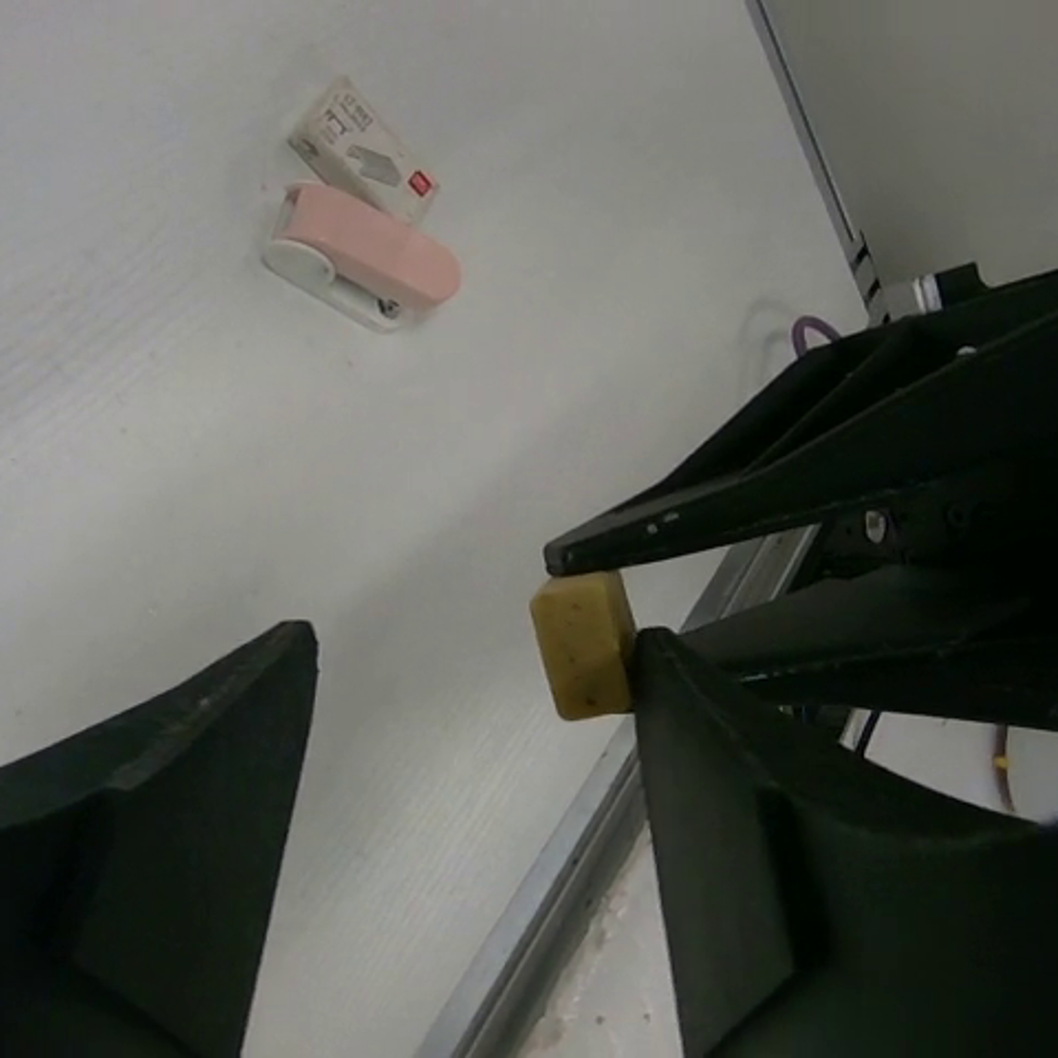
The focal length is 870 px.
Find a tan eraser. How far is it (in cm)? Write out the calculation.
Location: (585, 627)
Opposite edges: (576, 575), (596, 715)
Apparent size = √((596 − 576)² + (715 − 575)²) = 141 px
Real size ≈ 2.4 cm
Depth = focal length × real size / apparent size = 870 × 2.4 / 141 = 14.8 cm
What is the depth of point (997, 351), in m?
0.120
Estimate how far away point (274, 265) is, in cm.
30.7
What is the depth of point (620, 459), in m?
0.436
